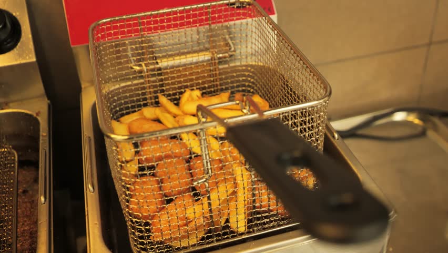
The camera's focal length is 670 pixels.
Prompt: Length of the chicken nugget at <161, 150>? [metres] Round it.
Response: 0.05

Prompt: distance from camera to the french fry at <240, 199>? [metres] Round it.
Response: 0.65

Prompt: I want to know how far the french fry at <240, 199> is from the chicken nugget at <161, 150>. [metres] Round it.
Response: 0.09

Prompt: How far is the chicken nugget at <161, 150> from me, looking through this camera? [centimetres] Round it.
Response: 62

